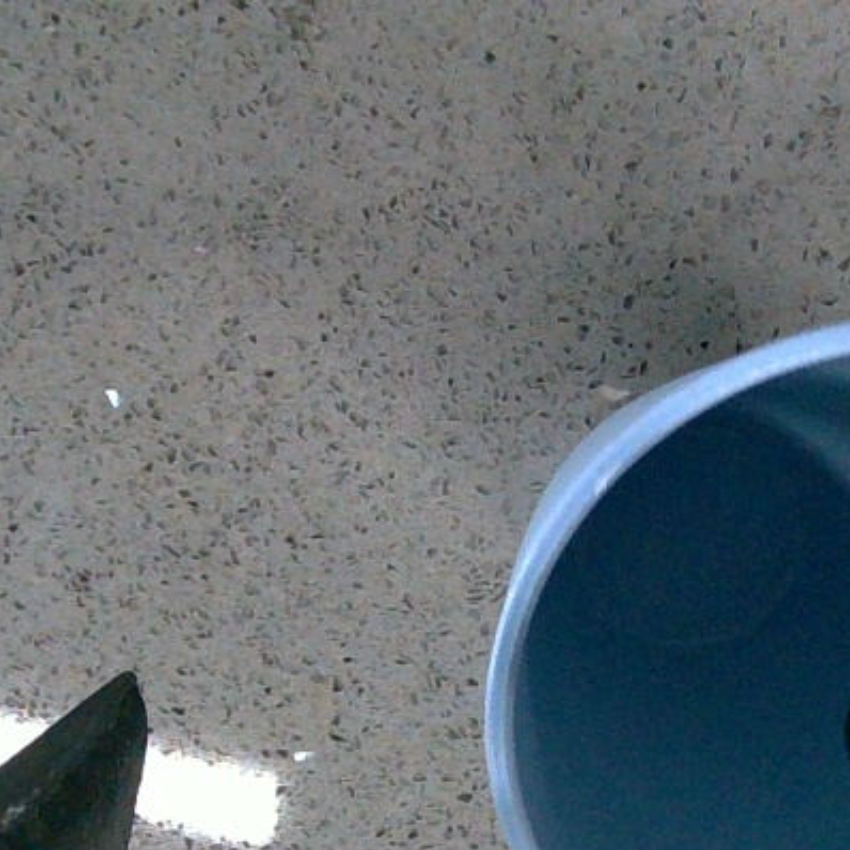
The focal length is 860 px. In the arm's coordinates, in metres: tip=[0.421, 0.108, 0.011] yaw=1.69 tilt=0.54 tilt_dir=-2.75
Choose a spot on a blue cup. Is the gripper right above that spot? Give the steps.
Blue cup: at (848, 500)
Going straight down, the gripper lands at: (483, 704)
Gap right in the picture ~ 0.066 m
Gap up in the picture ~ 0.027 m
Picture right, in the arm's axes = (cos(yaw), sin(yaw)) = (cos(1.69), sin(1.69)) = (-0.119, 0.993)
Picture up, in the arm's axes = (-sin(yaw), cos(yaw)) = (-0.993, -0.119)
Move = gap right * picture right + gap up * picture up = 0.066 * (-0.119, 0.993) + 0.027 * (-0.993, -0.119) = (-0.035, 0.062) m
New position = tip + move = (0.421, 0.108) + (-0.035, 0.062) = (0.386, 0.170) m
Distance to move = sqrt((-0.035)**2 + 0.062**2) = 0.071 m
Lined up (within 0.02 m)? 0.071 >= 0.02, so no
